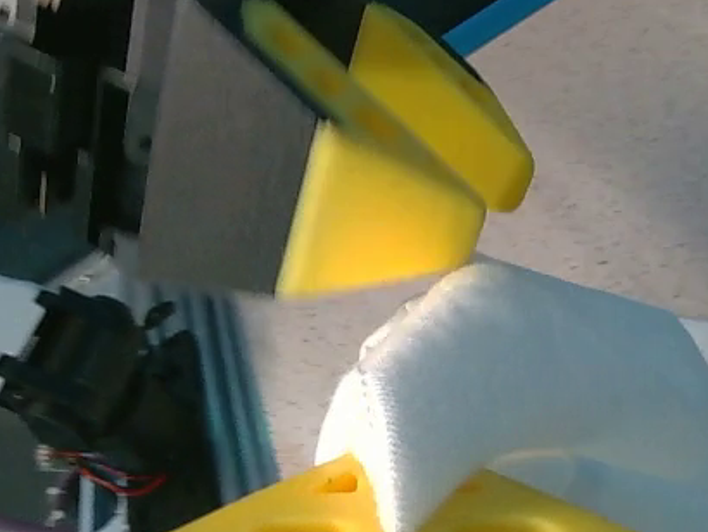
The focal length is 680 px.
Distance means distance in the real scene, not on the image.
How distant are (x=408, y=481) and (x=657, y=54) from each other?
55.2 centimetres

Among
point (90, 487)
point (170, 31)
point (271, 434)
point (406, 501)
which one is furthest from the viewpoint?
point (90, 487)

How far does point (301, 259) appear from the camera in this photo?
0.395ft

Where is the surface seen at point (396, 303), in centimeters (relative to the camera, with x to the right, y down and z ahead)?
(3.2, 2.7, 50.2)

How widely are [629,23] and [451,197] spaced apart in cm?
54.0

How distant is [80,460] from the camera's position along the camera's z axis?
1.541 ft

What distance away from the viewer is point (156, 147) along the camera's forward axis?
0.414ft

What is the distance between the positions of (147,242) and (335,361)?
36.6 cm

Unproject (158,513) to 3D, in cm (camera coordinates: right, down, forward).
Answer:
(-13.4, 17.0, 47.8)

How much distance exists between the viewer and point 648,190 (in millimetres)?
451

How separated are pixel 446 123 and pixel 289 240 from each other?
6.9cm

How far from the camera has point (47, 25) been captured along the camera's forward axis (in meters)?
0.13

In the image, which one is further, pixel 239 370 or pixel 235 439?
pixel 239 370

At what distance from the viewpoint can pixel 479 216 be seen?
125 mm

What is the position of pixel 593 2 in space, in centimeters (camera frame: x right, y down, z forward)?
(22.5, -24.8, 61.2)

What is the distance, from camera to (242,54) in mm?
112

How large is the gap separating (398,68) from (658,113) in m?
0.39

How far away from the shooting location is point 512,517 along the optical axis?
2.83 inches

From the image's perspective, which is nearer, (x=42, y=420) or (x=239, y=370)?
(x=42, y=420)

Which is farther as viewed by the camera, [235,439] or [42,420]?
[235,439]

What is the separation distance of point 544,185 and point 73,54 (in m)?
0.42

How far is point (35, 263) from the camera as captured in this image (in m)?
0.76

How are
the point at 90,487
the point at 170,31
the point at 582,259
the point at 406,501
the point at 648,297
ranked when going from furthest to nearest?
the point at 90,487
the point at 582,259
the point at 648,297
the point at 170,31
the point at 406,501
